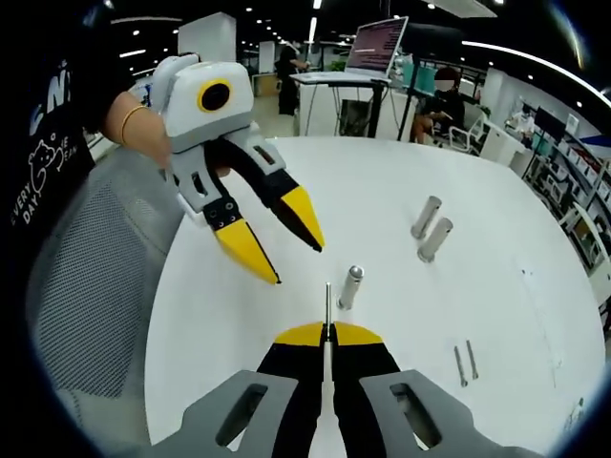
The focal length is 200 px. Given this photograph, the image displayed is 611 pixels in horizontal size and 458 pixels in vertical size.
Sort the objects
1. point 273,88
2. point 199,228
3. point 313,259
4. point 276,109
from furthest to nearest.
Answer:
point 273,88, point 276,109, point 199,228, point 313,259

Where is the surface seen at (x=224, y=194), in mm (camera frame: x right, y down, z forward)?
(-64, -26, 125)

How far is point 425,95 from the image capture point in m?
1.217

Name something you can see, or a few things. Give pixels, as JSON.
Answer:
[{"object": "cotter pin", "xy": [327, 304]}, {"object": "table", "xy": [536, 285]}]

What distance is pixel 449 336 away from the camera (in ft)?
0.553

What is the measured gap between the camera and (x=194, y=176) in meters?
0.125

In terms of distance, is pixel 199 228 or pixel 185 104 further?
pixel 199 228

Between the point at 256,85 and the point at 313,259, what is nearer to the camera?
the point at 313,259

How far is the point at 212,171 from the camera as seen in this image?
13.4cm

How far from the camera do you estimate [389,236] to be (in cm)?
26.7

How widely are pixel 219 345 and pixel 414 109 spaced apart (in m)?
2.212

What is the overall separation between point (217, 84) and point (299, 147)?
36.4 cm

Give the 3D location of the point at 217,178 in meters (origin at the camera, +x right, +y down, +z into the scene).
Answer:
(-0.075, -0.040, 0.132)

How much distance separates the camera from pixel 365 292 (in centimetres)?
20.9

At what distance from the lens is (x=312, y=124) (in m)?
1.746

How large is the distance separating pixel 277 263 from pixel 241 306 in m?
0.066

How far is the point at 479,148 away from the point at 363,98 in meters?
2.431

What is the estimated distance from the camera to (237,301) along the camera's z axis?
0.637 ft
